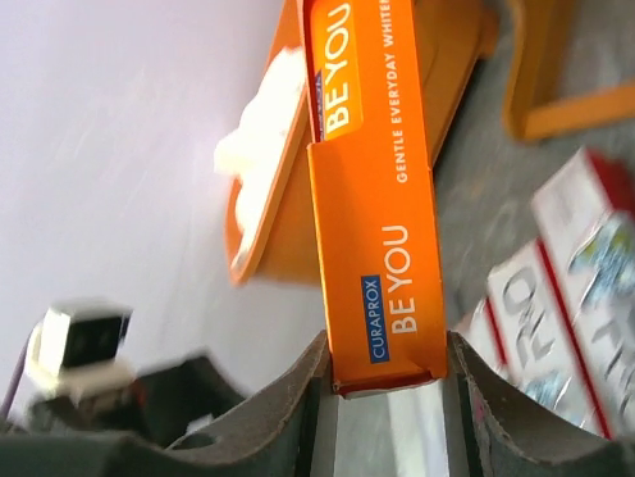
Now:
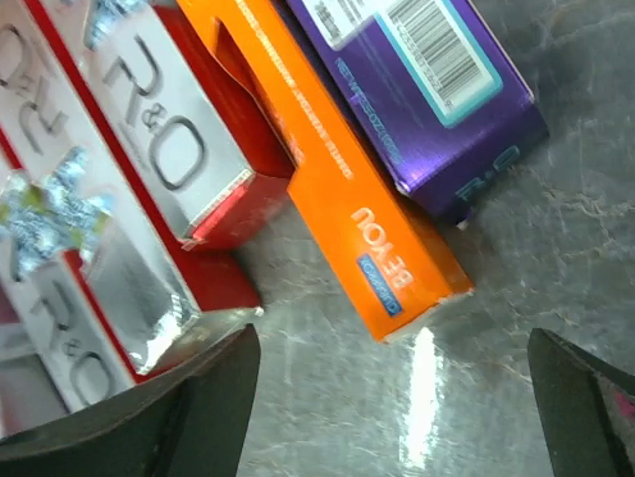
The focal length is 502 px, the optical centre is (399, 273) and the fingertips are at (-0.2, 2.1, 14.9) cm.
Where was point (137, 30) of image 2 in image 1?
[630, 309]
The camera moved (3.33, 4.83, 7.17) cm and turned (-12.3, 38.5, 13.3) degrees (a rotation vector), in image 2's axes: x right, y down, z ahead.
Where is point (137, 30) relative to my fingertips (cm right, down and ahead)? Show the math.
Match in image 1: (630, 309)
Lens distortion: small
Without the rotation = (630, 309) rotated by (12.3, -38.5, -13.3) degrees = (267, 186)
Shift in y = 186 - 30 = 156 px
Pixels from centre = 186 - 273 = -87 px
Depth = (focal length * move down - pixels from centre * move ahead) / shift = (502 * 4.83 - (-87) * 7.17) / 156 = (2424.66 - (-623.79)) / 156 = 3048.45 / 156 = 19.5 cm
Right of the camera ≈ -10.3 cm
Down from the camera ≈ -9.6 cm
From the fingertips = (right, down, depth) - fingertips = (-10.3, -9.6, 19.5) - (-0.2, 2.1, 14.9) = (-10.1, -11.7, 4.6) cm
Would the fingertips close on that exact spot? no
